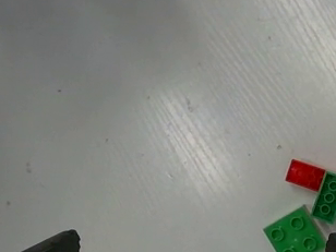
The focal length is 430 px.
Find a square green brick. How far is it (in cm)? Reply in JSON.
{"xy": [295, 237], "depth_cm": 29.3}
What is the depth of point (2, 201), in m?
0.392
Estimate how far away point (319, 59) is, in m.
0.297
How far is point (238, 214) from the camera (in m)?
0.323
